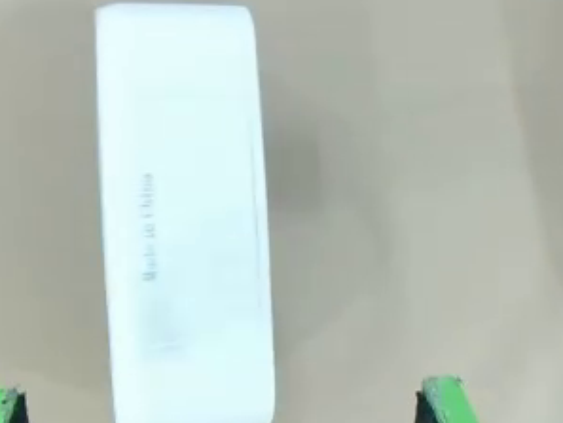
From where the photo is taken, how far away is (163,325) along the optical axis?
0.623 ft

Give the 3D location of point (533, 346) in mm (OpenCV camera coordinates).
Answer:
(117, 61, 299)

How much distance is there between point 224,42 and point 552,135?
0.178 metres

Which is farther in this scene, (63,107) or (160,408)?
(63,107)

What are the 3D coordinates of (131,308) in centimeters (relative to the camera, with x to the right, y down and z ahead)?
(-4.2, 2.7, 18.8)

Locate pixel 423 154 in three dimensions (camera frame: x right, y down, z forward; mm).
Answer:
(61, -24, 289)

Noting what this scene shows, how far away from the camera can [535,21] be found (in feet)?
1.003

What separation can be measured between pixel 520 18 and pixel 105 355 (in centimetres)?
23.8

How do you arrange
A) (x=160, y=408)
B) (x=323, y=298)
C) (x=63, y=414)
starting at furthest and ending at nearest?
(x=323, y=298)
(x=63, y=414)
(x=160, y=408)

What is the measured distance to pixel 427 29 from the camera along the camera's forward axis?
292mm

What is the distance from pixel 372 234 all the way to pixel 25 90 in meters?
0.152

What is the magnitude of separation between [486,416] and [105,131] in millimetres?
210

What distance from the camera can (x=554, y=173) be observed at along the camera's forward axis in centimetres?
30.4

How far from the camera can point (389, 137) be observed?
28.6 cm

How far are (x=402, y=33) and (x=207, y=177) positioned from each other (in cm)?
13.7

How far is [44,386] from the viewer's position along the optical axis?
25.0 centimetres

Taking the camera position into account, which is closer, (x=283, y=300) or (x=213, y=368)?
(x=213, y=368)

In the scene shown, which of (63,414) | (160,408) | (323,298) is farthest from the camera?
(323,298)

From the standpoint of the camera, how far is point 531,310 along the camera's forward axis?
299 mm

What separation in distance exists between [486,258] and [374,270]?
0.053m

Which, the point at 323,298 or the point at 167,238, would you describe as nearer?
the point at 167,238

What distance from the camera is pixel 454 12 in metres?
0.296

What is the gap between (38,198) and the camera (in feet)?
0.829
